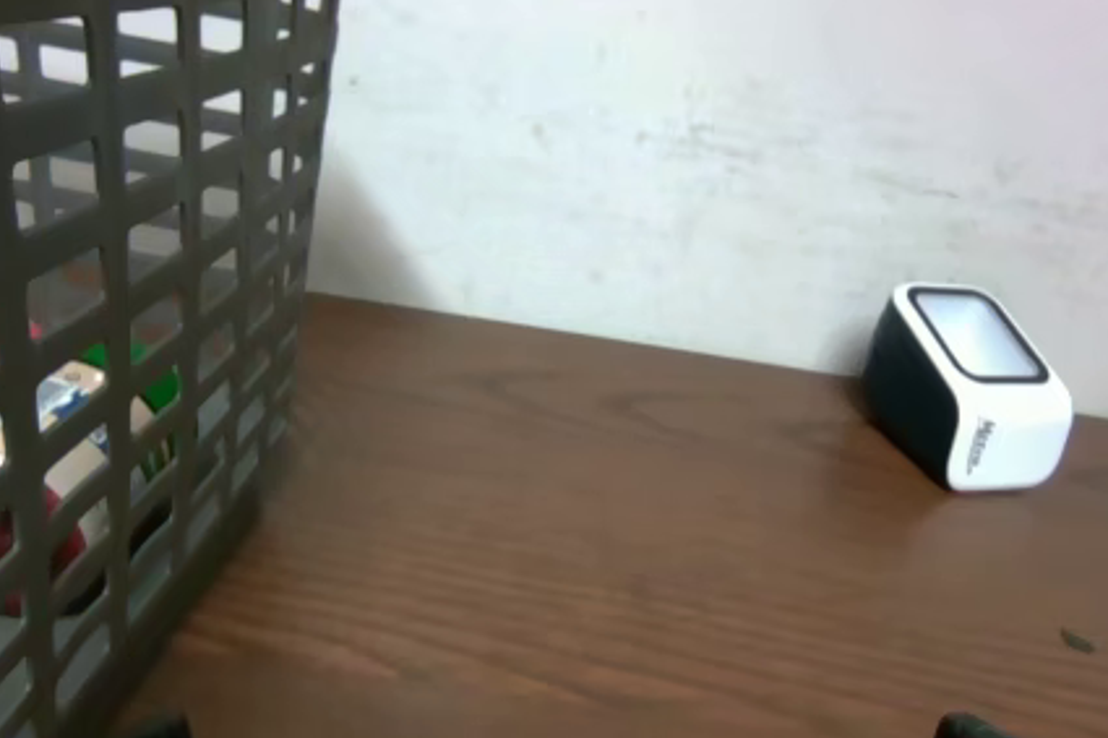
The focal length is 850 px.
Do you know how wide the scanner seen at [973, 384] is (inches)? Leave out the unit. 5.5
